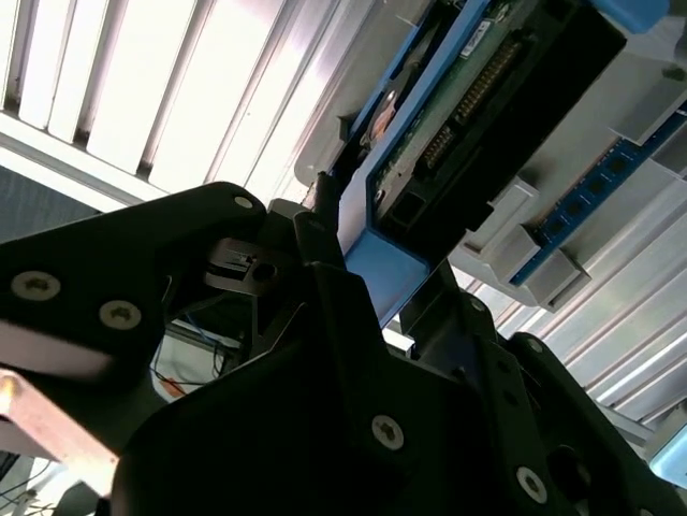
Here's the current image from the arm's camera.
Depth estimate for pixel (x=73, y=233), please.
[a] 11.0 centimeters
[b] 15.7 centimeters
[c] 22.3 centimeters
[d] 7.7 centimeters
d
Is the disk at (x=472, y=87) further away from the camera than pixel (x=368, y=168)?
[a] No
[b] Yes
a
Could you estimate how far pixel (x=228, y=231) is from the camera?
[a] 5.9 centimeters
[b] 10.2 centimeters
b
Tell me the distance between the disk at (x=472, y=87) and pixel (x=228, y=231).
[a] 11.9 centimeters
[b] 6.8 centimeters
b
depth of pixel (x=523, y=247) relative to pixel (x=76, y=387), how much more
[a] 41.2 centimeters
[b] 20.6 centimeters
b
Depth to pixel (x=224, y=85), please.
[a] 24.1 centimeters
[b] 42.9 centimeters
a
